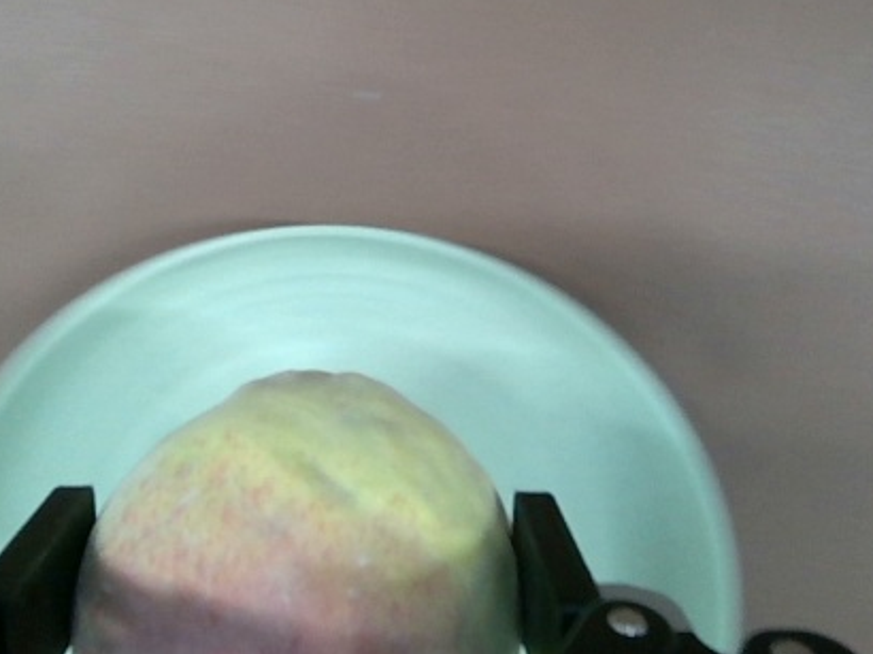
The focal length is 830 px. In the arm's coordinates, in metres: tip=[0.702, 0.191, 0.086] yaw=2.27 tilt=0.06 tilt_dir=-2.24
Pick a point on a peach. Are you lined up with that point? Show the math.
Peach: at (301, 565)
Where the gripper would land: (311, 518)
Offset right in the picture: about 0.002 m
Offset up in the picture: about 0.013 m (measured in the arm's xy plane; from this camera angle, the point appears below the landing spot)
Picture right, in the arm's axes = (cos(yaw), sin(yaw)) = (cos(2.27), sin(2.27)) = (-0.644, 0.765)
Picture up, in the arm's axes = (-sin(yaw), cos(yaw)) = (-0.765, -0.644)
Move = offset right * picture right + offset up * picture up = 0.002 * (-0.644, 0.765) + 0.013 * (-0.765, -0.644) = (-0.011, -0.007) m
New position = tip + move = (0.702, 0.191) + (-0.011, -0.007) = (0.691, 0.184) m
Distance to move = sqrt((-0.011)^2 + (-0.007)^2) = 0.013 m
Lined up (within 0.02 m)? 0.013 < 0.02, so yes
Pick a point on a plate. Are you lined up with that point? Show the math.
Plate: at (522, 373)
Where the gripper would land: (311, 518)
Offset right in the picture: about 0.056 m
Offset up in the picture: about 0.009 m
Picture right, in the arm's axes = (cos(yaw), sin(yaw)) = (cos(2.27), sin(2.27)) = (-0.644, 0.765)
Picture up, in the arm's axes = (-sin(yaw), cos(yaw)) = (-0.765, -0.644)
Move = offset right * picture right + offset up * picture up = 0.056 * (-0.644, 0.765) + 0.009 * (-0.765, -0.644) = (-0.043, 0.037) m
New position = tip + move = (0.702, 0.191) + (-0.043, 0.037) = (0.659, 0.228) m
Distance to move = sqrt((-0.043)^2 + 0.037^2) = 0.057 m
Lined up (within 0.02 m)? 0.057 >= 0.02, so no
